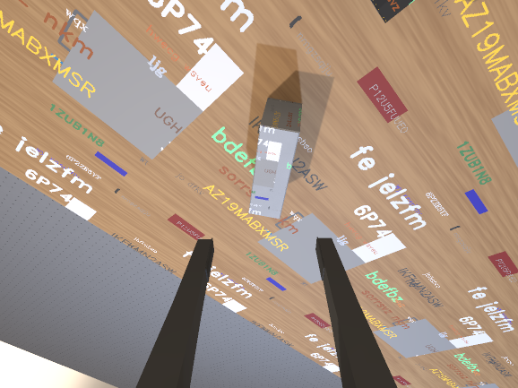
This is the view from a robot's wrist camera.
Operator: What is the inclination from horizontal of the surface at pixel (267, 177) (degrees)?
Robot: approx. 0°
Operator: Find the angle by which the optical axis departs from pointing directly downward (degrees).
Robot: approx. 42°
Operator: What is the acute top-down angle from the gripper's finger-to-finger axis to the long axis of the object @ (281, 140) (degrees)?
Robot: approx. 82°
